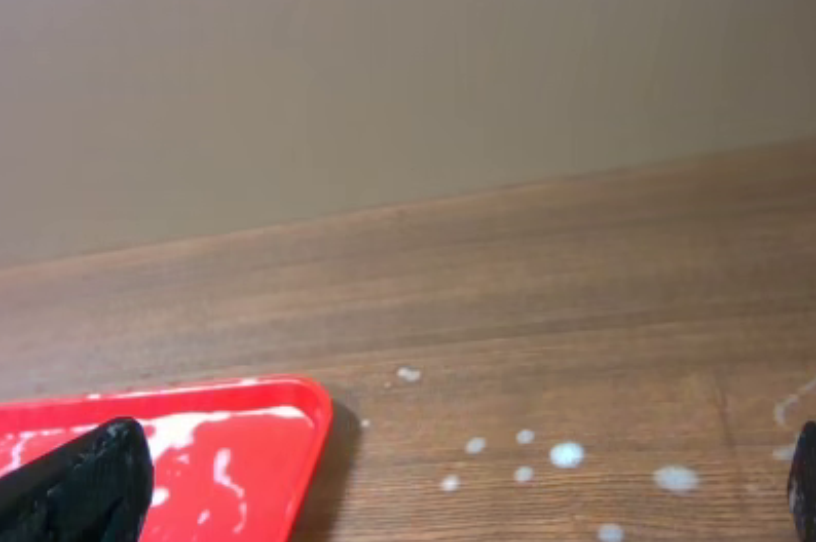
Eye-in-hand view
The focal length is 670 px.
Question: What's the distance from the claw tips to the red tray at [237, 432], in centimetres?
Answer: 34.9

